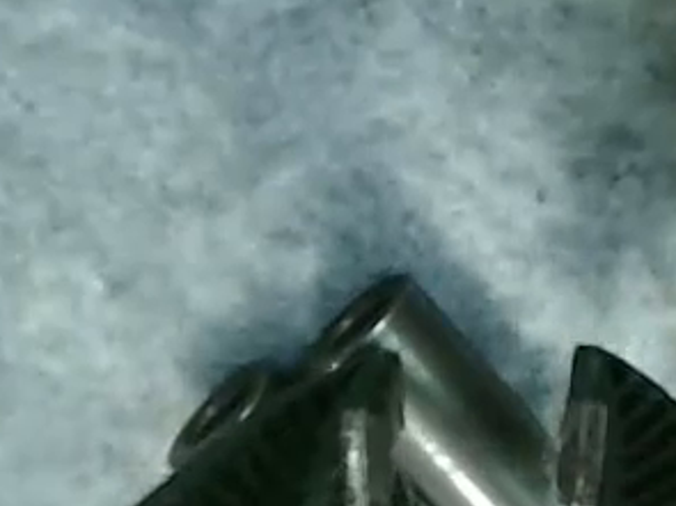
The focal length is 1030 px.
The 3D distance between the steel sleeve @ 454,427 and the spot at 46,431 comes to 6 cm.
The z-distance from the camera to the spot at 358,392 is 11 cm.
The z-distance from the camera to the steel sleeve @ 454,427 is 13 cm.
The range from the camera to the spot at 97,172 is 13 cm.
The spot at 523,314 sits 13 cm from the camera.
Of the spot at 46,431 and the spot at 631,147, the shallower in depth is the spot at 631,147.
The spot at 253,301 sits 14 cm from the camera.
